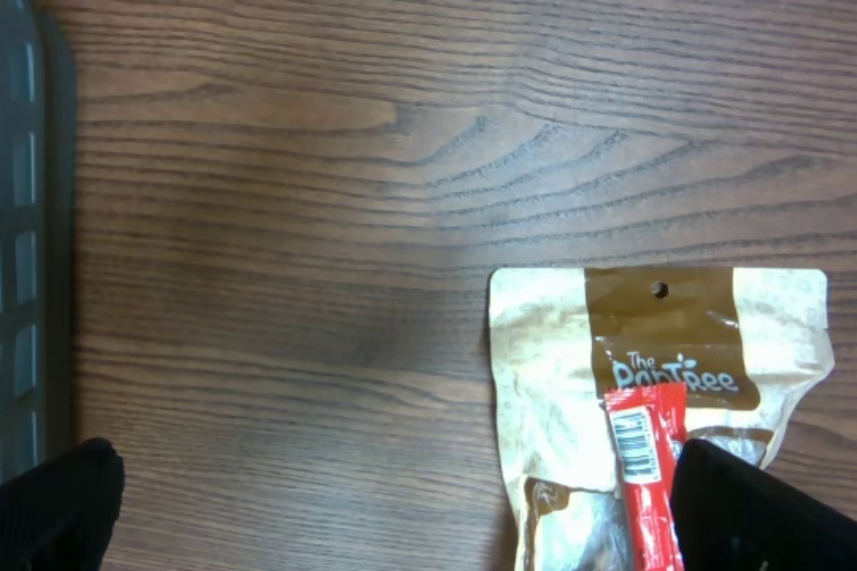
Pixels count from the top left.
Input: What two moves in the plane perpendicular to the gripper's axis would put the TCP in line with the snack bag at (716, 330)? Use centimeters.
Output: right by 15.3 centimetres and down by 5.1 centimetres
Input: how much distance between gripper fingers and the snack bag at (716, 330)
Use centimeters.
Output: ~21.0 centimetres
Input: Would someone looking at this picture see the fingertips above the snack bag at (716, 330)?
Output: no
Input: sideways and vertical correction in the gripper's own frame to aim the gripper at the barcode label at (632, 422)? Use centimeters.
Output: right by 10.7 centimetres and down by 7.8 centimetres
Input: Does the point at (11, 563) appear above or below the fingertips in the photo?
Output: below
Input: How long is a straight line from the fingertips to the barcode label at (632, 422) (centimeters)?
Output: ~16.7 centimetres
